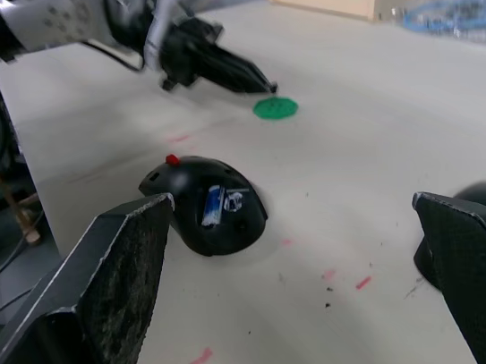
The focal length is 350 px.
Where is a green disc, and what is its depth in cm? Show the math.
Location: (274, 108)
Opposite edges: (253, 108), (297, 108)
Size in pixels = 297 - 253 = 44 px
Actual size ≈ 4.6 cm
Distance from the camera = focal length * actual size / size in pixels = 350 * 4.6 / 44 = 36.6 cm
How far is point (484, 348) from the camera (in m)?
0.071
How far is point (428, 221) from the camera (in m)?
0.096
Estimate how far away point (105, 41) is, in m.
0.320
